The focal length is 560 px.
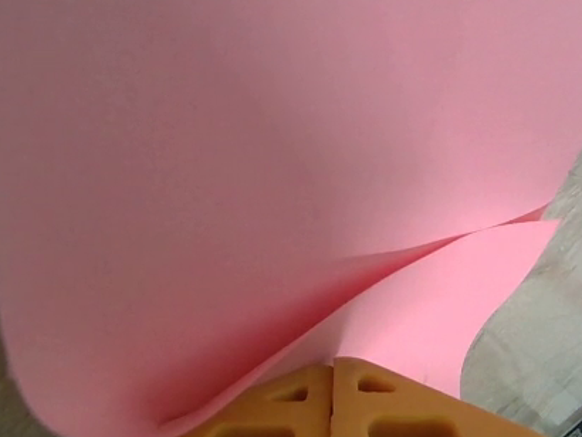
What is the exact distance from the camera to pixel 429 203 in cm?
8.3

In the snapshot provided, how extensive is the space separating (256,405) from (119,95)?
49 mm

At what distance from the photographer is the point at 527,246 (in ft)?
0.392

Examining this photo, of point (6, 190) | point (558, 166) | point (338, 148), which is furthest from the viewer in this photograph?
point (558, 166)

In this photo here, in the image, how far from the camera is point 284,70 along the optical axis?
0.053 metres

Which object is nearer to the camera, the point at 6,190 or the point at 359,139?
the point at 6,190

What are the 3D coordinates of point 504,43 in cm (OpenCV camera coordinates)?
(2.9, -2.4, 7.1)

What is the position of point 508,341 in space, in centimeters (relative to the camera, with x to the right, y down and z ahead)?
(6.3, 3.5, 15.9)

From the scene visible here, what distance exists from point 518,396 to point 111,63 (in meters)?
0.218

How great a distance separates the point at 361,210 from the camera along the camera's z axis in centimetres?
7.4

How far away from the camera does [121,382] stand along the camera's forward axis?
0.064 m

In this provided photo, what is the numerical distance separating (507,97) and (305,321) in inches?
1.75

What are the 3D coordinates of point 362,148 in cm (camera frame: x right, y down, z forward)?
(0.9, -0.9, 6.6)

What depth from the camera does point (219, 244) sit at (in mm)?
61

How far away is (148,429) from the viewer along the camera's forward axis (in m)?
0.072

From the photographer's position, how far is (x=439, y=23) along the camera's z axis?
0.062m

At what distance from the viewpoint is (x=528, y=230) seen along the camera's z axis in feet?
0.377

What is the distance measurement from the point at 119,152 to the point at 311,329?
0.046 m

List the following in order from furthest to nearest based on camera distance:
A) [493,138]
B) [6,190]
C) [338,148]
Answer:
[493,138], [338,148], [6,190]

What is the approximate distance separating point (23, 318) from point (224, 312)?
2.4 cm

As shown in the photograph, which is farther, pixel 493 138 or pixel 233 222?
pixel 493 138

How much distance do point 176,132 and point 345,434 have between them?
42mm
